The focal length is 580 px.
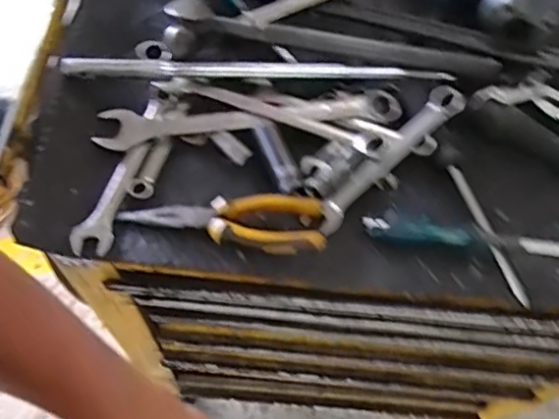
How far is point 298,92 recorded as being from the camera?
0.62m

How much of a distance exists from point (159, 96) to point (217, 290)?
0.21 m

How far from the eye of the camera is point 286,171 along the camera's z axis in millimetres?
556

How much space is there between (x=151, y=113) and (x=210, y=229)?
0.16m

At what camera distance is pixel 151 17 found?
0.65 metres

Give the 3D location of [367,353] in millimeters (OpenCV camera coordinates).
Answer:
(123, 201, 807)

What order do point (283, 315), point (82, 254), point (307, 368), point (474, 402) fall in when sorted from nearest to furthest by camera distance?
point (82, 254)
point (283, 315)
point (307, 368)
point (474, 402)

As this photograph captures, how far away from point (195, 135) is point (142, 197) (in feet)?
0.28

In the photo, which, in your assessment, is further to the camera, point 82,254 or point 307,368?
point 307,368

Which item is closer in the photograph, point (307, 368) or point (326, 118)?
point (326, 118)

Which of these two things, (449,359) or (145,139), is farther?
(449,359)

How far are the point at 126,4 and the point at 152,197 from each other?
8.85 inches

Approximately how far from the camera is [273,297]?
1.965ft

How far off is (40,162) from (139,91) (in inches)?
4.89

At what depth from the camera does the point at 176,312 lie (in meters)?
0.71

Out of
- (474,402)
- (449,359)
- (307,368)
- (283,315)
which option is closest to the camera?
(283,315)

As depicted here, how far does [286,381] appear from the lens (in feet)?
3.50

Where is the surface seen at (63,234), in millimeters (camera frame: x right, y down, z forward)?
(-195, 22, 519)

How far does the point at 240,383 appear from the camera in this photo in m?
1.09

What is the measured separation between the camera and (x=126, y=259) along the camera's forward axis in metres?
0.53

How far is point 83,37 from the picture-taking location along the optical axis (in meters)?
0.62

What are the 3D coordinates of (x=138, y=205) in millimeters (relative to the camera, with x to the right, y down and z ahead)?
(-135, -4, 549)
